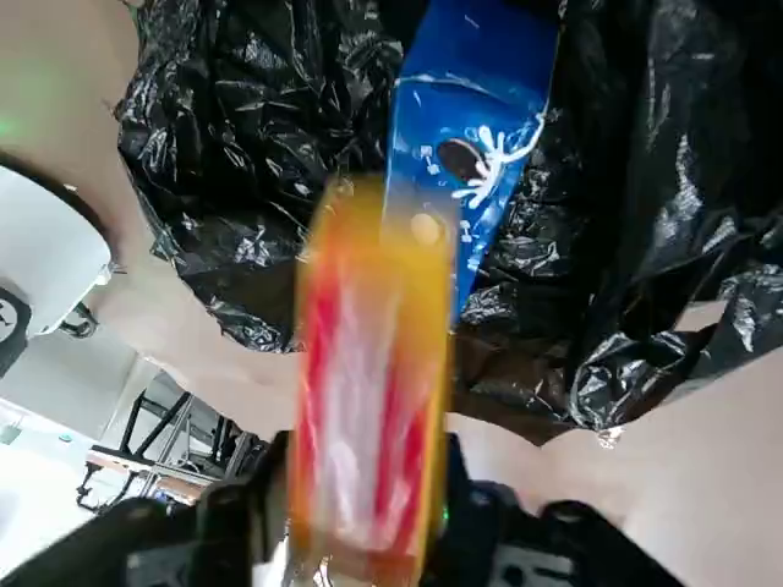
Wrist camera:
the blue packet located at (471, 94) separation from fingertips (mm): 128
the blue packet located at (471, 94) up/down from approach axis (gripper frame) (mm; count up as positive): 120
